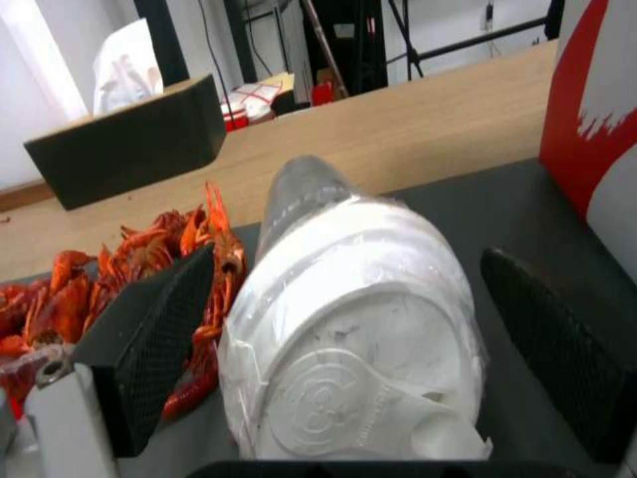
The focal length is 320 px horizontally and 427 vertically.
Query: Camera-to-cup seen at (352, 318) range? Measure in cm.
Result: about 8.7 cm
Query: From where this photo was taken, how far away is the spot at pixel (555, 285)? Measure in cm.
Result: about 9.0 cm
Query: In terms of distance to the camera, which is greater: the spot at pixel (351, 313) or the spot at pixel (150, 210)?
Result: the spot at pixel (150, 210)
Query: Checking: how far is the spot at pixel (201, 119) from my camera right now? Measure in cm.
Result: about 41.7 cm
Query: Can you tell how far the spot at pixel (152, 458) is from the camera? Measure in cm.
Result: about 16.2 cm
Query: Estimate the distance between the camera and the spot at pixel (211, 409). Measure in cm.
Result: about 17.5 cm
Query: Kindly provide the distance between the cup seen at (352, 318) and the spot at pixel (152, 458). Measure in cm.
Result: about 13.9 cm
